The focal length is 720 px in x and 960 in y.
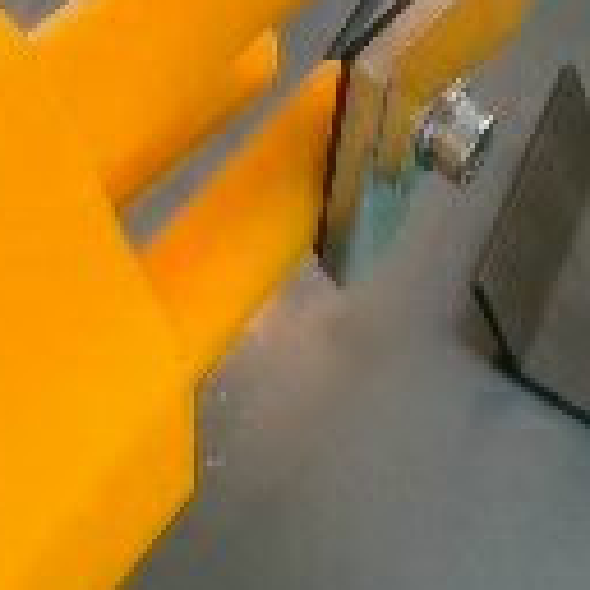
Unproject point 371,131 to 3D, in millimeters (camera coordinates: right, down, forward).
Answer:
(12, -19, 116)

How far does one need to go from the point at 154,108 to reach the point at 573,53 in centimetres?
37.6

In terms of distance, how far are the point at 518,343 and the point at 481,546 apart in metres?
0.069

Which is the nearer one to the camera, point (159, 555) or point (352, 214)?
point (352, 214)

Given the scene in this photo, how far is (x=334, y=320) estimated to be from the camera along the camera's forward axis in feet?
1.115

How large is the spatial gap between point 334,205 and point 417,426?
20.0 centimetres

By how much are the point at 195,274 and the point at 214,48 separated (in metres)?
0.028

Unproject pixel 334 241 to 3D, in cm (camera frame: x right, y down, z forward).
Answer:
(0.7, -0.7, 13.2)

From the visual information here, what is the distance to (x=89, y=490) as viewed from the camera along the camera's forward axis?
0.091m

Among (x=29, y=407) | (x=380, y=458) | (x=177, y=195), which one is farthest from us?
(x=177, y=195)

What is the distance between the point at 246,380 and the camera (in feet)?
1.063

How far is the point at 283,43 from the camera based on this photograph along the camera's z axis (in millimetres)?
393

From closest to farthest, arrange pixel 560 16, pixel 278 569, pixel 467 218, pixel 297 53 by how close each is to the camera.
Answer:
pixel 278 569
pixel 467 218
pixel 297 53
pixel 560 16

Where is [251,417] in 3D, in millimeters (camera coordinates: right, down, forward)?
(-20, 40, 315)

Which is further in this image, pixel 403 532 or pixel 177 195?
pixel 177 195

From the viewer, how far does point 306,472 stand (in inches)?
11.97

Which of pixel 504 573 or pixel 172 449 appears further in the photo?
pixel 504 573

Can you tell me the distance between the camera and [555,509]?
300 millimetres

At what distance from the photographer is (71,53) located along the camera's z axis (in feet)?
0.329

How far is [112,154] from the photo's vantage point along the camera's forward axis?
103mm

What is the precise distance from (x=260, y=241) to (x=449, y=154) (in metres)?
0.033

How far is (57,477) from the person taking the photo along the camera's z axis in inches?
3.44

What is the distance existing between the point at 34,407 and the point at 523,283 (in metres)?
0.273
